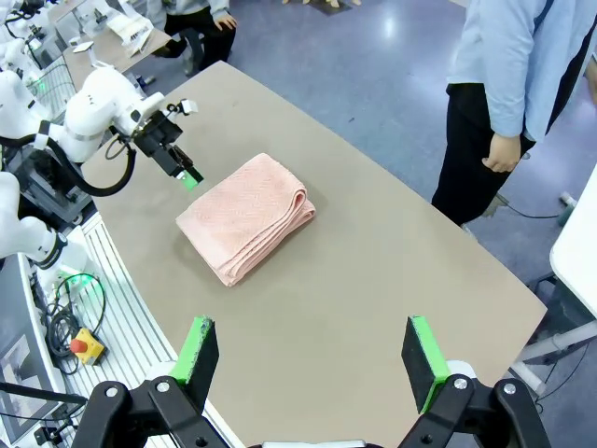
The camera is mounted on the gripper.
Distance from camera to the spot at pixel (537, 197) minus distance to the spot at pixel (456, 156): what is it, in cm? -> About 76.9 centimetres
Estimate the distance between the camera and the towel at (245, 217). Give it in cm. -> About 66.7 centimetres
How far is the spot at pixel (137, 329) from where the picture was taken, in cm? -> About 80.6 centimetres
Which one is less deep in the scene, the spot at pixel (75, 340) or the spot at pixel (92, 210)? -> The spot at pixel (75, 340)
How far away from the viewer does the spot at pixel (76, 223) sit, in cm? -> About 200.4 centimetres
Please verify whether the lens is less than 100 centimetres from the spot at pixel (559, 119). True or false? -> False
